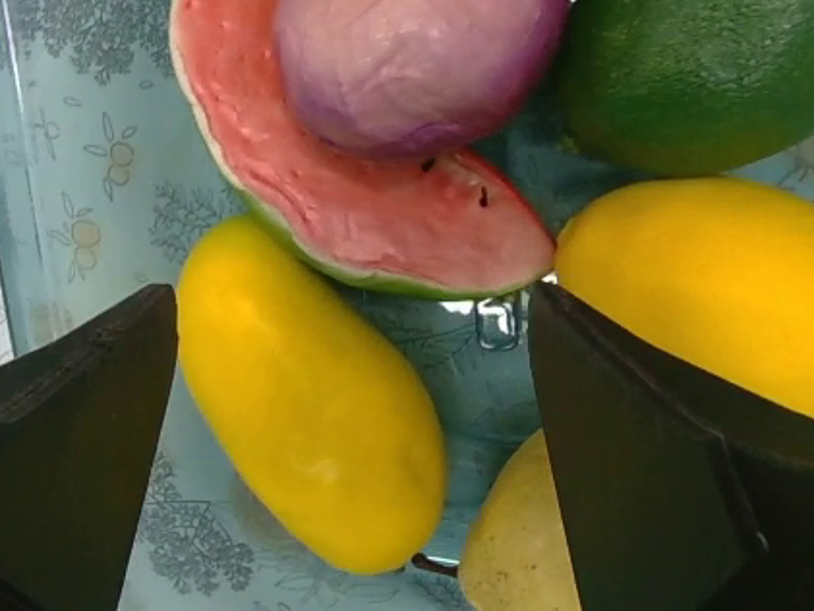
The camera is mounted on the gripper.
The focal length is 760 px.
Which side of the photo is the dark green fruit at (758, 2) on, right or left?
Right
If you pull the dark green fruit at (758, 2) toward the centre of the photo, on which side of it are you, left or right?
Left
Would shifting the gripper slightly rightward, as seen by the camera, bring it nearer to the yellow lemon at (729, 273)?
Yes
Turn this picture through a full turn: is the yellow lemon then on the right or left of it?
Right
